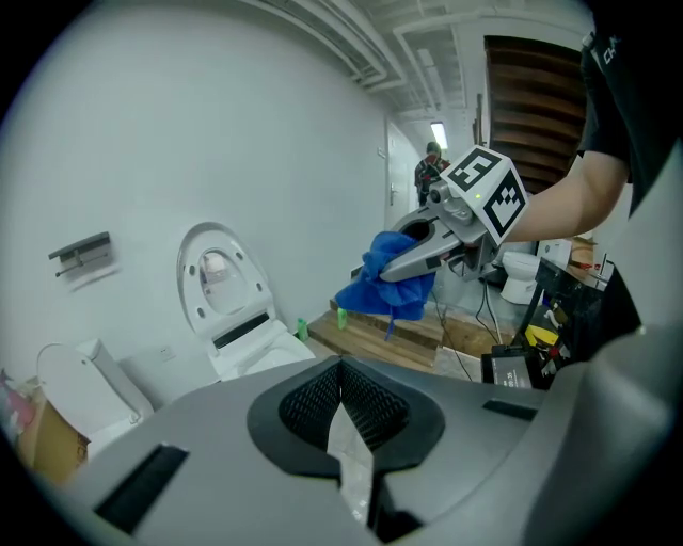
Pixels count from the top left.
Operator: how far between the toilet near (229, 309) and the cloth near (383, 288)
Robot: 0.817 m
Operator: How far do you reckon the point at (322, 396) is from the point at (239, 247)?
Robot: 0.878 m
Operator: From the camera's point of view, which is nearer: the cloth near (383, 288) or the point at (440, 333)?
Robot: the cloth near (383, 288)
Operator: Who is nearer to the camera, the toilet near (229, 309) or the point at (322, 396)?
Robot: the point at (322, 396)
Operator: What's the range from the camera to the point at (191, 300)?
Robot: 0.525 m
